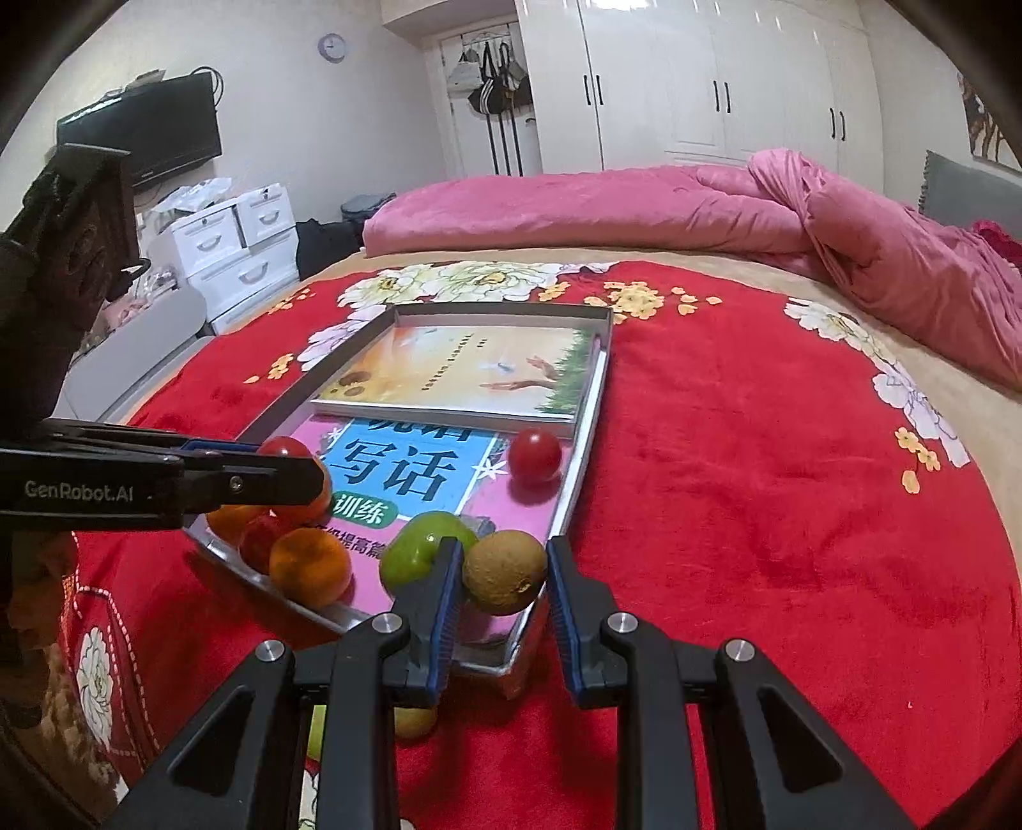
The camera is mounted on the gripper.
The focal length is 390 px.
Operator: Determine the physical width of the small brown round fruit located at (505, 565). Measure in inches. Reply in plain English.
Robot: About 1.0 inches across.
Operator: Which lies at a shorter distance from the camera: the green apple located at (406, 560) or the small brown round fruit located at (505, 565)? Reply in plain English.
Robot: The small brown round fruit is the nearer one.
